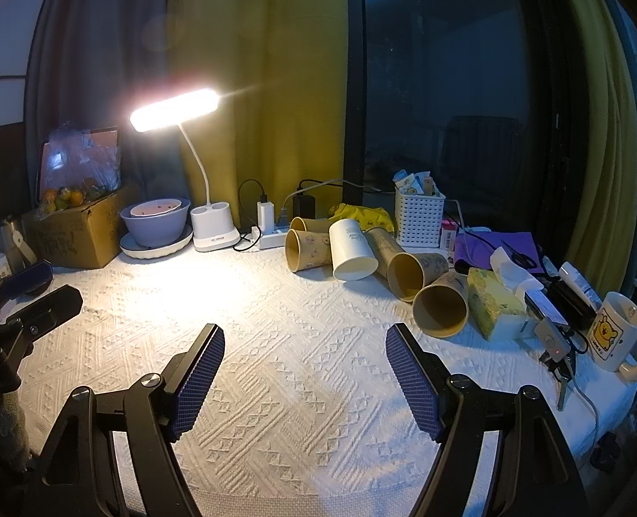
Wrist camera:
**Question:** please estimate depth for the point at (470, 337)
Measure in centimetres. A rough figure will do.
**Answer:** about 30 centimetres

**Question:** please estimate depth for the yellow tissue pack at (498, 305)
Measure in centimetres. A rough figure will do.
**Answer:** about 29 centimetres

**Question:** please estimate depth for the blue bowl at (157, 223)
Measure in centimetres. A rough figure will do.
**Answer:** about 45 centimetres

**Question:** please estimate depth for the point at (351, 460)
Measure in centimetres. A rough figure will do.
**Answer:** about 17 centimetres

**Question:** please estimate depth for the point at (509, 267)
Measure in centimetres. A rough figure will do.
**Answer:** about 31 centimetres

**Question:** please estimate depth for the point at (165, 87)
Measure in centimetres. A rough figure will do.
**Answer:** about 41 centimetres

